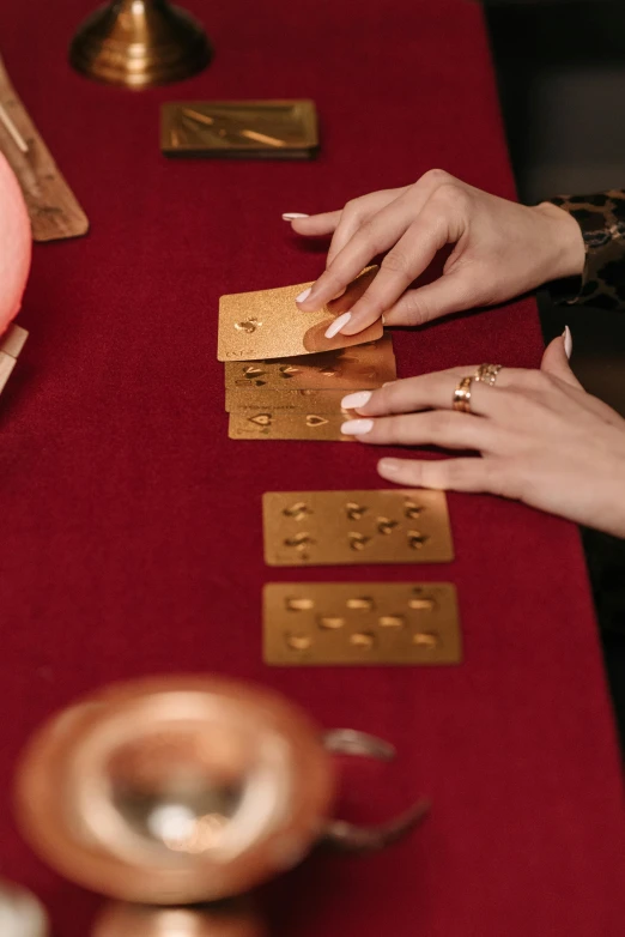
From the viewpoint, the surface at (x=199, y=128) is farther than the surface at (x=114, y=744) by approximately 48 cm.
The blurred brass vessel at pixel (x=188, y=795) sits 64 cm from the camera.
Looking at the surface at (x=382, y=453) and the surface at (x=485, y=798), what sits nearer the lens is the surface at (x=485, y=798).
